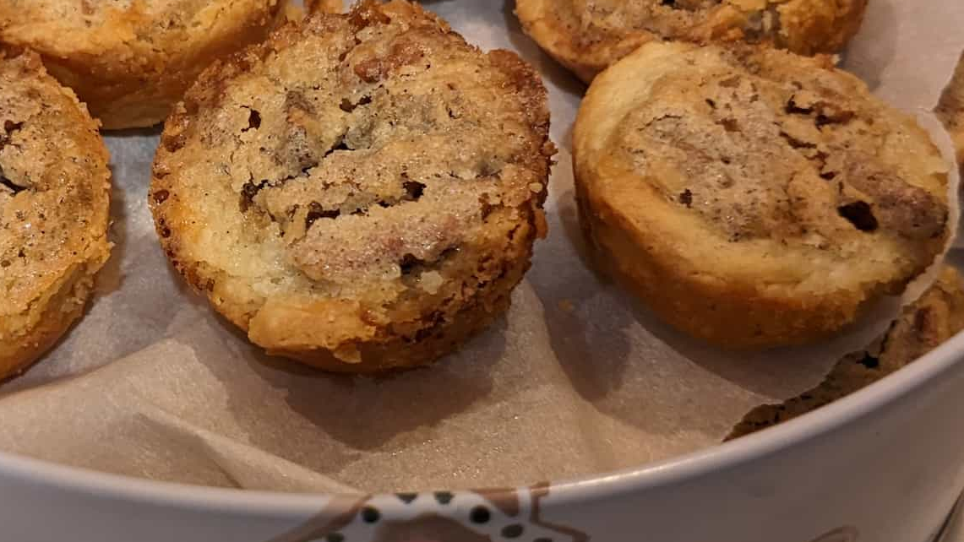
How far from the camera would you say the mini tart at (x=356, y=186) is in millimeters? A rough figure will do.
206 mm
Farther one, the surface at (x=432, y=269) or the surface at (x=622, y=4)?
the surface at (x=622, y=4)
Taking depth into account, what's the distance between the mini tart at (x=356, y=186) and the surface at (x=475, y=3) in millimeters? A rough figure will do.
67 mm
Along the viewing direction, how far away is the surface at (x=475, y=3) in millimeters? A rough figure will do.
265 mm
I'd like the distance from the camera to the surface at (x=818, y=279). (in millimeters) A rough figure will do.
201 mm
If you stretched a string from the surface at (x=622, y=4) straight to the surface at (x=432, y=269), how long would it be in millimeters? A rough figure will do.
59 mm
